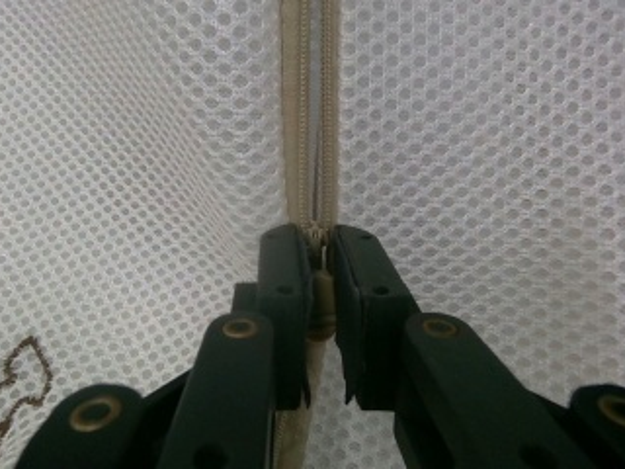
distance camera to the point at (198, 200): 12.2cm
estimated depth of the tan zipper near (309, 118): 10.7cm
closest between the point at (329, 290) and the point at (231, 366): the point at (231, 366)
the point at (518, 190) distance from lens: 11.6cm
the point at (57, 221) distance from lens: 12.3cm
